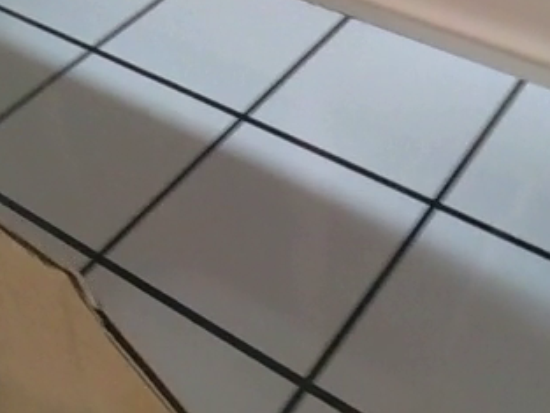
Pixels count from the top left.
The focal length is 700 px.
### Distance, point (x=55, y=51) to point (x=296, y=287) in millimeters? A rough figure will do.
Approximately 198mm.

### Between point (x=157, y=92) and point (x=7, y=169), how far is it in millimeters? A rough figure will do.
Approximately 81mm.

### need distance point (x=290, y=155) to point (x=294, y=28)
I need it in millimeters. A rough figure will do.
Approximately 96mm.

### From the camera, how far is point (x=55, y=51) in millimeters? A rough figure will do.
Approximately 370mm.

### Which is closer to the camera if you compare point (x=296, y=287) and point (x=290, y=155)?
Point (x=296, y=287).

